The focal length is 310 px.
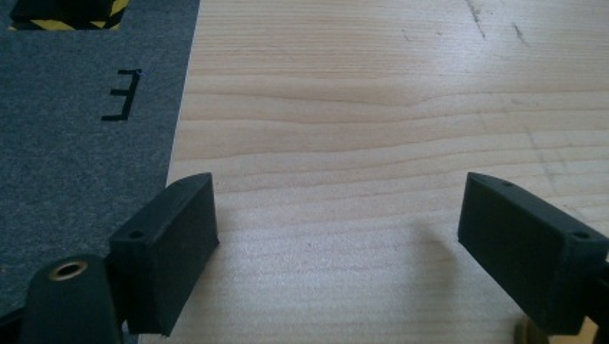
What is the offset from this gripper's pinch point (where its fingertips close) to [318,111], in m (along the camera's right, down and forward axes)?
(-0.004, -0.033, 0.019)

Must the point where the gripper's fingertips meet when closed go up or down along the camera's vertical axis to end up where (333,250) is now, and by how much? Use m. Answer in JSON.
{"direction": "down", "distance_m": 0.019}

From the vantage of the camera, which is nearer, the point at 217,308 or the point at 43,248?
the point at 217,308

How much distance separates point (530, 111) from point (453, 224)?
0.073 m

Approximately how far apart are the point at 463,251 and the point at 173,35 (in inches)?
46.14

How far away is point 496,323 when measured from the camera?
9.5 cm

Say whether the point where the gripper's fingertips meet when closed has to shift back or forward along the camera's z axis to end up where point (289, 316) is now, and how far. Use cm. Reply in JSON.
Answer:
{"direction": "back", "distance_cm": 2.0}

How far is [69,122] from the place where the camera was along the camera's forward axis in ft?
2.815

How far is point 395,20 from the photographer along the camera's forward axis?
0.165 meters

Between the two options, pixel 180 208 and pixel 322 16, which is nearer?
pixel 180 208

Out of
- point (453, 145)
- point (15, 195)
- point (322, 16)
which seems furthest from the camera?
point (15, 195)

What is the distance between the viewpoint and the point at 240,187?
0.113 meters

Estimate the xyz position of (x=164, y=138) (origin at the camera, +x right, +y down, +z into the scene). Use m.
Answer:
(-0.384, -0.091, 0.846)

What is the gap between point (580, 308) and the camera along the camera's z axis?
62mm

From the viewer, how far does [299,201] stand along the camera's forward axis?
11.1cm

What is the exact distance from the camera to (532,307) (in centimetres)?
6.8

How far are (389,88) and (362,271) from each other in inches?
3.28

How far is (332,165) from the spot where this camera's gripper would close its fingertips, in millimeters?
12

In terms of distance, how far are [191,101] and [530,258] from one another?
0.414ft

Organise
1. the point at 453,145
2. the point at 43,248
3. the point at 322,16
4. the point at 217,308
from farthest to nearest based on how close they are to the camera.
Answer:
the point at 43,248 > the point at 322,16 > the point at 453,145 > the point at 217,308

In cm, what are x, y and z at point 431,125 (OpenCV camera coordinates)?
(5.3, -2.0, 13.2)

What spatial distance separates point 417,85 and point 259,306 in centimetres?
11.5

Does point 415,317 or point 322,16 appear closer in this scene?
point 415,317

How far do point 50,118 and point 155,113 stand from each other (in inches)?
11.23

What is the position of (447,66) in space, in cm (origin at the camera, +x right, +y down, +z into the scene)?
(6.9, -5.1, 15.0)

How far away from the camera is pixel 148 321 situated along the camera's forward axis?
6.4cm

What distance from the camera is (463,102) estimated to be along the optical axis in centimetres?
13.9
